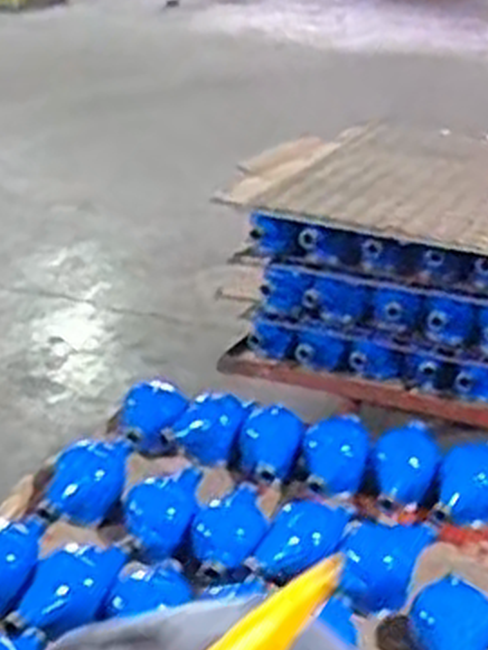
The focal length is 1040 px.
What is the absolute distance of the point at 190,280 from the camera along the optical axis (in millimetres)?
2706

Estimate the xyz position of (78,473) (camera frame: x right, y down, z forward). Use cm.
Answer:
(-22.0, 19.9, 139.4)

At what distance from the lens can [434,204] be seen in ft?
5.564

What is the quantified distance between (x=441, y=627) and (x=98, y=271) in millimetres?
1940

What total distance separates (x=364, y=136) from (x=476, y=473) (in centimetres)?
100.4

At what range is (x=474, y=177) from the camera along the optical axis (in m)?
1.844

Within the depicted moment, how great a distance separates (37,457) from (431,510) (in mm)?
840

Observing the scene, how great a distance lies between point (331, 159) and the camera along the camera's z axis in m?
2.027

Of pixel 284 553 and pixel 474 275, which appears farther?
pixel 474 275

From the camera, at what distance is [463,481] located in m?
1.366

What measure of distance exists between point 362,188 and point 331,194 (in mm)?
68

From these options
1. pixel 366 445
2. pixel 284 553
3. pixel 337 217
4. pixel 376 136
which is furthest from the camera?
pixel 376 136

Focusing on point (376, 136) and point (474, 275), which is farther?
point (376, 136)

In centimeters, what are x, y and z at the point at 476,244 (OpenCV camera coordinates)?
(35.0, -12.1, 155.8)

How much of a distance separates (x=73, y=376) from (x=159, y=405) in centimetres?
74.2

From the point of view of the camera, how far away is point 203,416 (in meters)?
1.547

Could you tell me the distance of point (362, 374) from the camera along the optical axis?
1813 mm

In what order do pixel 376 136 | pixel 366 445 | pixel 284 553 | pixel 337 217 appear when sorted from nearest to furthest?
pixel 284 553 < pixel 366 445 < pixel 337 217 < pixel 376 136

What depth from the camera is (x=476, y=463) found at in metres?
1.383

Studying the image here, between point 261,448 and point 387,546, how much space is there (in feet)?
0.955

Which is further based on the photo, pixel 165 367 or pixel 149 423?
pixel 165 367

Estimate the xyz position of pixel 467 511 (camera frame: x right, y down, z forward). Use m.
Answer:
(0.298, 0.250, 1.365)

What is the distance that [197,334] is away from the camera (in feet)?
7.760
